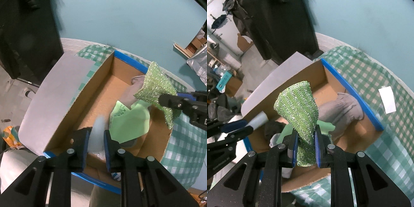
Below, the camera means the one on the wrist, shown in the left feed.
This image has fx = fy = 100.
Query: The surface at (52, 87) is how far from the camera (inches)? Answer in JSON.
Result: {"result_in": 11.8}
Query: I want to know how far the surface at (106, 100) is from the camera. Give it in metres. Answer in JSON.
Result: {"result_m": 0.310}
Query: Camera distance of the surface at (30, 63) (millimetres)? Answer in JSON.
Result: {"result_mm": 551}
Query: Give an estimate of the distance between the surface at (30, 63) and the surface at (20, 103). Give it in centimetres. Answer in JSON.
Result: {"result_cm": 70.4}
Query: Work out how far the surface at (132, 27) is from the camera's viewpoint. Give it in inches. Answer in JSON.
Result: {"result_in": 21.2}
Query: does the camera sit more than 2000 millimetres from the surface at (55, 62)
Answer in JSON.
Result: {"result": false}
